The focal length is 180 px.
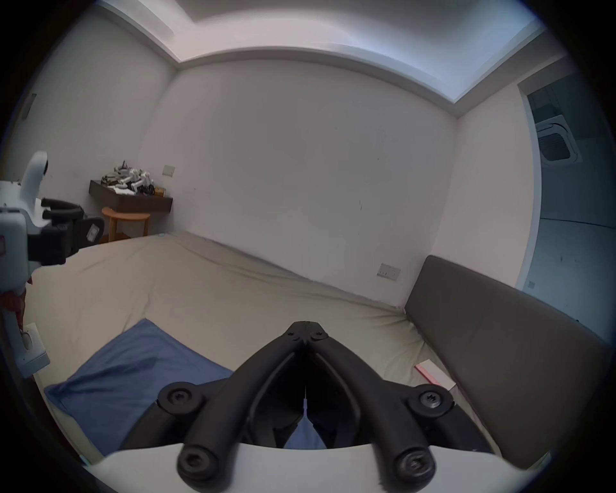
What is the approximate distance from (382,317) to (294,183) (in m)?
1.120

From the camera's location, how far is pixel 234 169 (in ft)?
4.275

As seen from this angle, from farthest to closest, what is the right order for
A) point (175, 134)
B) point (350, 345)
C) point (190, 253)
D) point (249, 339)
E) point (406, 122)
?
1. point (175, 134)
2. point (406, 122)
3. point (190, 253)
4. point (350, 345)
5. point (249, 339)

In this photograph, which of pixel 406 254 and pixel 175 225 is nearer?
pixel 406 254

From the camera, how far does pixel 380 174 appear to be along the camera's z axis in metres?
1.217

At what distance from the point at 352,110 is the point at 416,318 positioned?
1.634 meters

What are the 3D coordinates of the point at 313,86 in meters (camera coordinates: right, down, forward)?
(0.046, -1.340, 1.140)

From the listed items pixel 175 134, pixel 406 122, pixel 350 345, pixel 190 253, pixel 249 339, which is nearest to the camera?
pixel 249 339

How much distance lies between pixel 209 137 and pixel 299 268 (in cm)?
139.6

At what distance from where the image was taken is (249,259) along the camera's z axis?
129.1cm

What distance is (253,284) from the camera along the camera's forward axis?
0.975 meters

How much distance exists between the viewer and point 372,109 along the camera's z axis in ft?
3.723

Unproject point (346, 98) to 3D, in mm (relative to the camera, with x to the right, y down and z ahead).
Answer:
(313, -1202, 1138)

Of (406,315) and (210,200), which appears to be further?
(210,200)

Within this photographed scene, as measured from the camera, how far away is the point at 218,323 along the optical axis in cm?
58.1

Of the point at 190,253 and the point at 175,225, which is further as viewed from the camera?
the point at 175,225

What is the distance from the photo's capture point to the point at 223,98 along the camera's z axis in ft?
3.954

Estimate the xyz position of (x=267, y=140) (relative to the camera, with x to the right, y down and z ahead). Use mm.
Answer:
(-318, -832, 1247)

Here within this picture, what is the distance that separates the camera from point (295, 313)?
83.7cm

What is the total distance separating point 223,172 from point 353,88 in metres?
1.306

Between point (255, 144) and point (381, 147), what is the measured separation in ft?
3.233

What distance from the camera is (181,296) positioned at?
0.620 meters

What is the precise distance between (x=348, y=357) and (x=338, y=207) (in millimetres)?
1272
